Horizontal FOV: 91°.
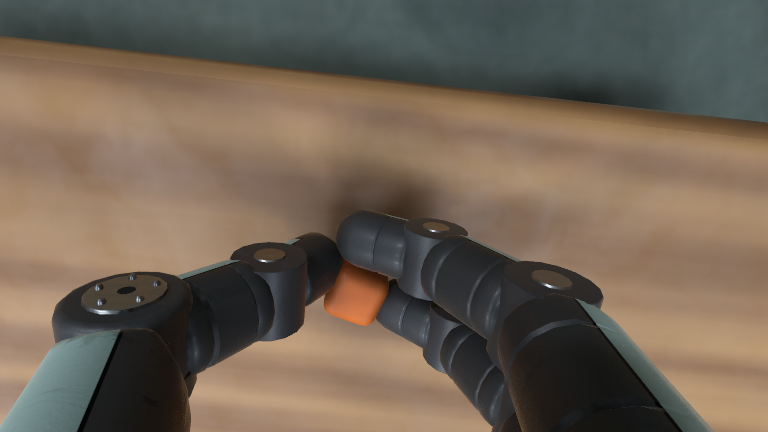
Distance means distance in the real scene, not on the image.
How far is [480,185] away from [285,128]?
0.281 ft

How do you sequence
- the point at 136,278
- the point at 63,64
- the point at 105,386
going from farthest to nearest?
the point at 63,64, the point at 136,278, the point at 105,386

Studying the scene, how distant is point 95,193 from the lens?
16.2 cm

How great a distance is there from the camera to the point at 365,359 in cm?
18.9

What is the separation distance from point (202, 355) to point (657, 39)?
1111 mm

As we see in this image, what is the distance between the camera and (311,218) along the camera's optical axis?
0.167 meters

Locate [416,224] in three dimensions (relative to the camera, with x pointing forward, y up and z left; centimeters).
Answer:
(12.6, -0.3, -1.1)

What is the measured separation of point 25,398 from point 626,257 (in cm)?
20.4

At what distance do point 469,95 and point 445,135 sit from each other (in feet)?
0.066

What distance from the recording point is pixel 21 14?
0.837 m

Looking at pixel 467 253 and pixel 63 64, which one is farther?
pixel 63 64

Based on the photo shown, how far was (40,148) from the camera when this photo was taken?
0.157 meters

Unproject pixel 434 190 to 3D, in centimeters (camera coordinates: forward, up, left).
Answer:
(16.3, 1.1, -2.2)

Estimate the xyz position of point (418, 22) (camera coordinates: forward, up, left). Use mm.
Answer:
(848, 436, -78)

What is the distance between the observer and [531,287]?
87 mm

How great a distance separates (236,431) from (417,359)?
0.348ft

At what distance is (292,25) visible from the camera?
84.8cm

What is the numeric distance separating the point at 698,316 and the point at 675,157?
0.083 metres

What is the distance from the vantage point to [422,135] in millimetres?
156

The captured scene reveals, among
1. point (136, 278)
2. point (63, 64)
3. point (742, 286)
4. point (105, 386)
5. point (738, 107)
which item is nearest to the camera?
point (105, 386)

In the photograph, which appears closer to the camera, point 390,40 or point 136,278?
point 136,278

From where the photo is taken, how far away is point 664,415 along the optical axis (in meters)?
0.052

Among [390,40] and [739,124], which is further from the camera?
[390,40]
